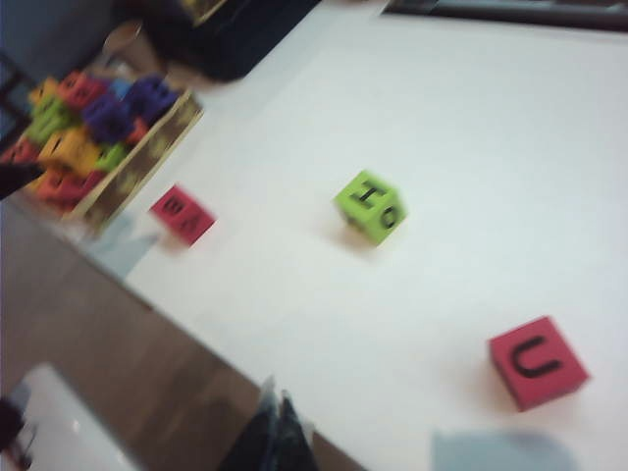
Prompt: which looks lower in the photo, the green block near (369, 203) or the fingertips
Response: the fingertips

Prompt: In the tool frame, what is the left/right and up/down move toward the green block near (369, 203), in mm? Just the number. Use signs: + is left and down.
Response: (-52, 129)

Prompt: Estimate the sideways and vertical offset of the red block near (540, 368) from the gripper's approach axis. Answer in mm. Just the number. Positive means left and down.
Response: (-164, 169)

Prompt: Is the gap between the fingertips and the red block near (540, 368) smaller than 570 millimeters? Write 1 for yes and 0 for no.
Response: 1

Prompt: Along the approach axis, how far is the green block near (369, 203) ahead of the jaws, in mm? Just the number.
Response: 342

